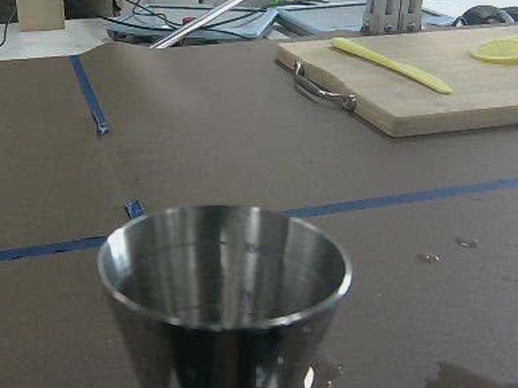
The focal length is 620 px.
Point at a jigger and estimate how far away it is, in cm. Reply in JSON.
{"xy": [227, 294], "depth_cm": 19.4}
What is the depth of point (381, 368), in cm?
25.9
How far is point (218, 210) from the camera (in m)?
0.196
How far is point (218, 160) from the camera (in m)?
0.449
